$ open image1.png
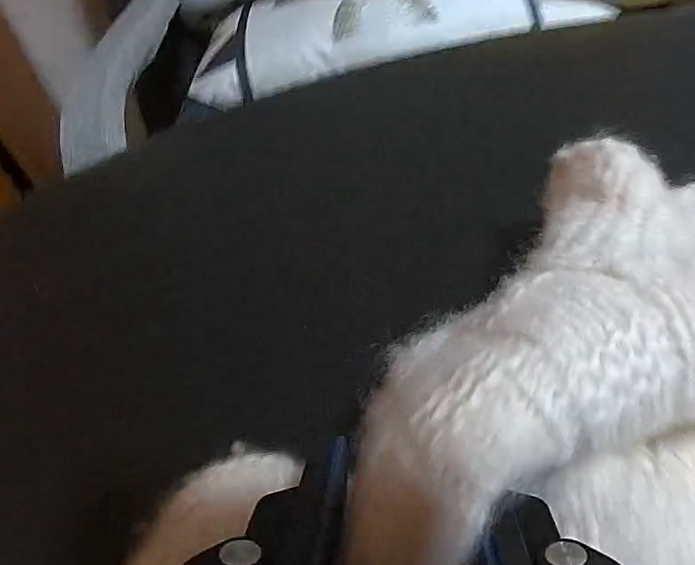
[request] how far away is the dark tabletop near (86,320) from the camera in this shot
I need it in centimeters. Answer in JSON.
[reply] {"value_cm": 23.6}
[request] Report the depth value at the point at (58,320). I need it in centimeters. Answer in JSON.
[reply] {"value_cm": 24.3}
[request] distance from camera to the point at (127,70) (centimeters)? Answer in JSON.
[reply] {"value_cm": 51.8}
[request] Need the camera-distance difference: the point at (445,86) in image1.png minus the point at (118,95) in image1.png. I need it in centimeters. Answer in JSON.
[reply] {"value_cm": -22.5}
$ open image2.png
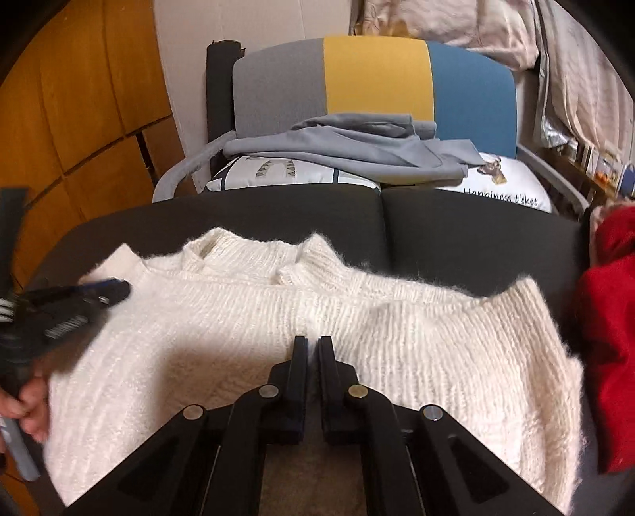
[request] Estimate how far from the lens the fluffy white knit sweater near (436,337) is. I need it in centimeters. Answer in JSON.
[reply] {"value_cm": 11.8}
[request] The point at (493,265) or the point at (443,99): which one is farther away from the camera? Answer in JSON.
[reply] {"value": "point at (443,99)"}
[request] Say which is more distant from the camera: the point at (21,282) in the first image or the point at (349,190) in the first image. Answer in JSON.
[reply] {"value": "point at (21,282) in the first image"}
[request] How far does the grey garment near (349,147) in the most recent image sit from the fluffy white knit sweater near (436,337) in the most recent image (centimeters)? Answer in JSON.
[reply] {"value_cm": 62.6}
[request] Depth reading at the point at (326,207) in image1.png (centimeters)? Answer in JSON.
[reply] {"value_cm": 23.5}
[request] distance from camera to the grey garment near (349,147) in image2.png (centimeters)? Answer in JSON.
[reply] {"value_cm": 60.4}
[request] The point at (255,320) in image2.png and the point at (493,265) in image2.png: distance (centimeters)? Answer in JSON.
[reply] {"value_cm": 22.8}
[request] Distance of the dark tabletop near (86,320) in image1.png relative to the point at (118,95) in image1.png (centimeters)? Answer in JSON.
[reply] {"value_cm": 34.6}
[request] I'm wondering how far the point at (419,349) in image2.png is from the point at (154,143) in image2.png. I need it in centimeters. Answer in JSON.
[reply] {"value_cm": 135.6}
